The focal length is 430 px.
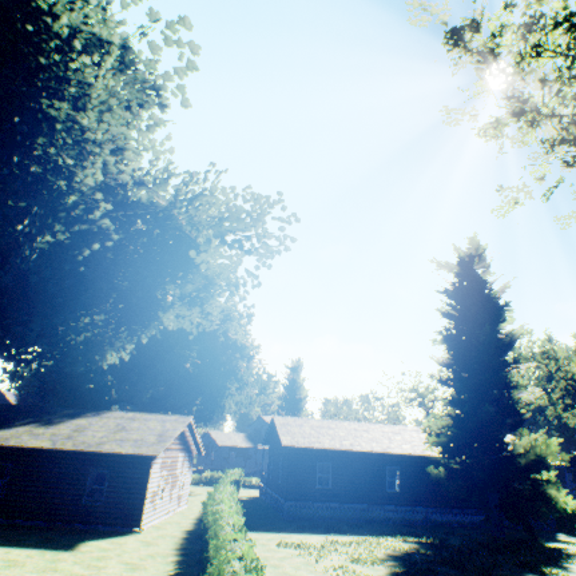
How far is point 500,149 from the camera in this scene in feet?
66.5

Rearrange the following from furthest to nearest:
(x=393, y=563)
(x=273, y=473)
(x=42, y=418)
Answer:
(x=273, y=473) > (x=42, y=418) > (x=393, y=563)

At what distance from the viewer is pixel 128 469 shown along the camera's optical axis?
2245 centimetres

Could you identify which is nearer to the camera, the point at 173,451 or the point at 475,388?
the point at 173,451

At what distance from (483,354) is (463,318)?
3.27 meters

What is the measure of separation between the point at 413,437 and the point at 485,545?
1060cm

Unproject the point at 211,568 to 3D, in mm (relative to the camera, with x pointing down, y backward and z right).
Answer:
(6208, -9701, -1670)

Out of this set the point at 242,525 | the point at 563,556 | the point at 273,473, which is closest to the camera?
the point at 242,525

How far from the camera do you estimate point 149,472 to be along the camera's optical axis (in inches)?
882

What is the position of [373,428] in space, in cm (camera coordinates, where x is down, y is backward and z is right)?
(1139, -3495, 702)

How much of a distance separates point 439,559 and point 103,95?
949 inches

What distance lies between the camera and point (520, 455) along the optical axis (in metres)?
26.3

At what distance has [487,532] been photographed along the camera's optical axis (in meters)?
28.2

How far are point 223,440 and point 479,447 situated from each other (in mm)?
53588

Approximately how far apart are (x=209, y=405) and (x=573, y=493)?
55.8 meters

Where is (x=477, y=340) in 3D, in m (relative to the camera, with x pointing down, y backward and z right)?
(3.54, -29.00, 13.02)

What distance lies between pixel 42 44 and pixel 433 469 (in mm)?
30524

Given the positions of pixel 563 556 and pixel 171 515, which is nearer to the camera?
pixel 563 556

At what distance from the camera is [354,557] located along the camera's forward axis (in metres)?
19.0

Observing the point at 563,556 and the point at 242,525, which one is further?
the point at 563,556

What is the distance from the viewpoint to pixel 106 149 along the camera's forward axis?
15692mm

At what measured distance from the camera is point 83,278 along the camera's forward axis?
20.3 meters

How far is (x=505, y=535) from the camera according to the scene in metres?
27.7
